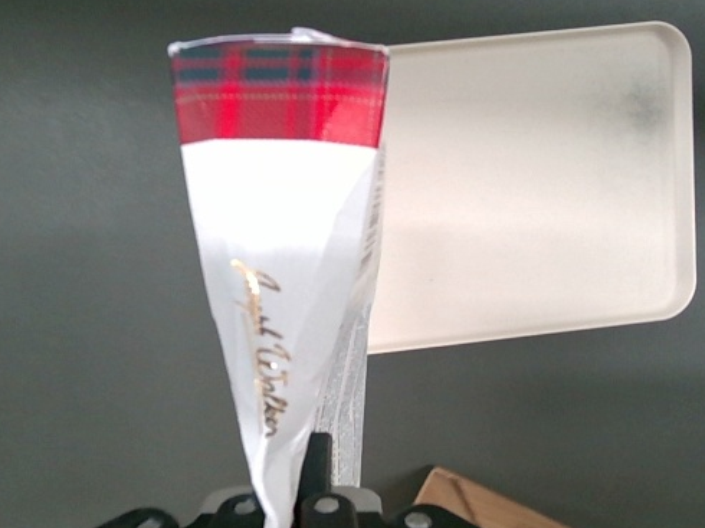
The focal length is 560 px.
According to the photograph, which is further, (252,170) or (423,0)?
(423,0)

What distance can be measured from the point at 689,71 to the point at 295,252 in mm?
527

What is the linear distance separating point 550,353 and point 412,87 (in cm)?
27.3

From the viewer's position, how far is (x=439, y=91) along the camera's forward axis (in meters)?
0.49

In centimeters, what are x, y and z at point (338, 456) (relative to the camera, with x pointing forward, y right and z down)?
(18.1, -0.5, 6.3)

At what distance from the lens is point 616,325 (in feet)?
1.72

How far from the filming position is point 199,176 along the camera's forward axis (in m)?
0.11

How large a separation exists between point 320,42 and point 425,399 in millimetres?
452

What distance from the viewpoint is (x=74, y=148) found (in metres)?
0.48

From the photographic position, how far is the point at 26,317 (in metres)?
0.49

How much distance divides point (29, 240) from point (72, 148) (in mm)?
91

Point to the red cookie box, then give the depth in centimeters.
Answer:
(282, 272), 11.0 centimeters

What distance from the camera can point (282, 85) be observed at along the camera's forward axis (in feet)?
0.36

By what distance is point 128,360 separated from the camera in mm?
501

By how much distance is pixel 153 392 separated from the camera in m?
0.51

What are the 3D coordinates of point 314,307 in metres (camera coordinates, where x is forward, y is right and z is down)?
(0.112, -0.008, 0.009)

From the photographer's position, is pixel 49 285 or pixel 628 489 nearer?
pixel 49 285
